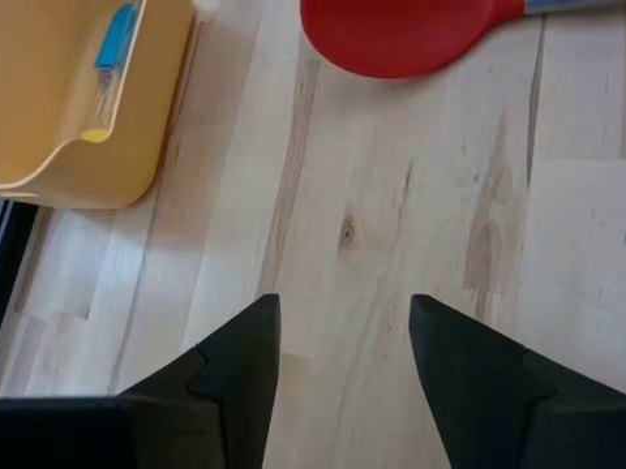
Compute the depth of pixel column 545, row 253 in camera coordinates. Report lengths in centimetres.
18.2 cm.
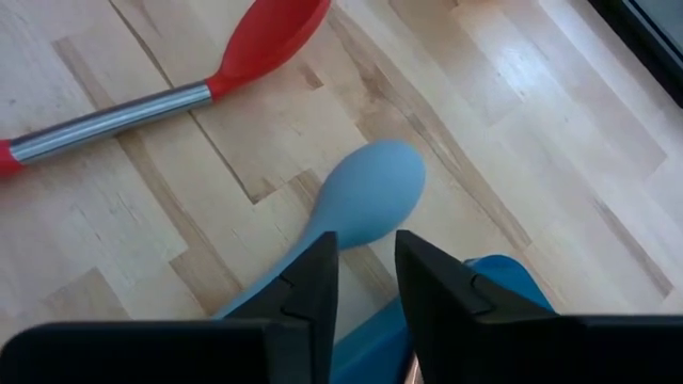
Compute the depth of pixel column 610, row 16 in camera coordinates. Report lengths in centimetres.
31.9 cm.
